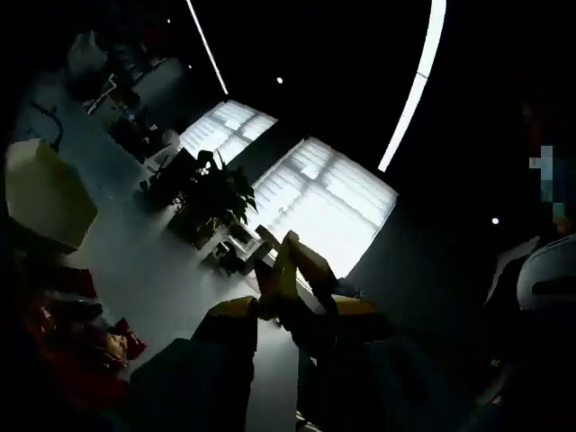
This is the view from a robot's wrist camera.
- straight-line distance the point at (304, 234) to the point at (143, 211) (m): 2.02
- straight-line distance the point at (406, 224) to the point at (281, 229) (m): 1.65
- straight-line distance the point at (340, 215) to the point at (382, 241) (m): 0.64
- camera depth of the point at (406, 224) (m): 2.16
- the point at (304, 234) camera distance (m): 2.34
